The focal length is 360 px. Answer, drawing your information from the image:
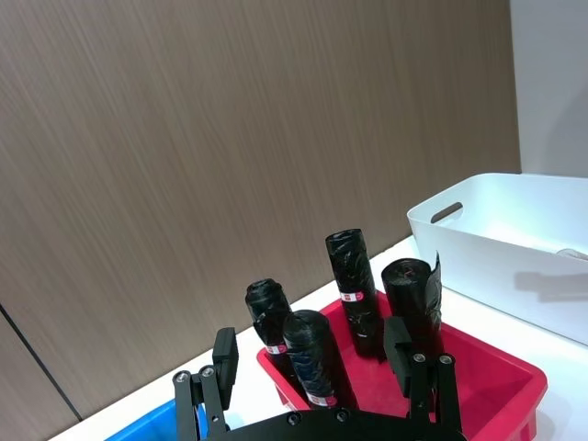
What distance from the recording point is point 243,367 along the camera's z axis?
52.2cm

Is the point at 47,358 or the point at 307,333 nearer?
the point at 307,333

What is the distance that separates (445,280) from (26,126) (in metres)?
0.595

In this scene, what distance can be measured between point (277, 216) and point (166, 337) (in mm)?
254

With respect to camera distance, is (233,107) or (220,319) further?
(220,319)

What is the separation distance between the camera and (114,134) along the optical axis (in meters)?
0.469

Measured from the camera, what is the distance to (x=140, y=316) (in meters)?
0.524

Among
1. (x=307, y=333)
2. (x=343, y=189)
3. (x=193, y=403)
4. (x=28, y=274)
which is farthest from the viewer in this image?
(x=343, y=189)

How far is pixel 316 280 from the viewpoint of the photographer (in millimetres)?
657

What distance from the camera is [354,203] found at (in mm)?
663

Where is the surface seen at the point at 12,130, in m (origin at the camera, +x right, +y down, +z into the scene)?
(-0.333, -0.099, 0.420)

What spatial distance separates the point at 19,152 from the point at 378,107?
0.542 m

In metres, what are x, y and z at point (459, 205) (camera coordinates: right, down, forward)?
(0.299, -0.018, 0.656)

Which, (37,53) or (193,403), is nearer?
(193,403)

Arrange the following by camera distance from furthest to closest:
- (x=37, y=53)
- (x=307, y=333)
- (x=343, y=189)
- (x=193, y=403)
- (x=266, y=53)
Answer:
(x=343, y=189)
(x=266, y=53)
(x=37, y=53)
(x=307, y=333)
(x=193, y=403)

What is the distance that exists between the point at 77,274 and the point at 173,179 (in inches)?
6.98

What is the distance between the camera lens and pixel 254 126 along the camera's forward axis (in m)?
0.552

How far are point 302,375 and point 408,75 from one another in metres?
0.574

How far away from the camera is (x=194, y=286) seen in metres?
0.553

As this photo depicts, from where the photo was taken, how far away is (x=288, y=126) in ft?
1.895

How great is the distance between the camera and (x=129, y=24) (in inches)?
17.88

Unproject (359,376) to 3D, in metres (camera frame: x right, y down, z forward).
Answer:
(0.078, 0.196, 0.438)

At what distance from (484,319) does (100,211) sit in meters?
0.525
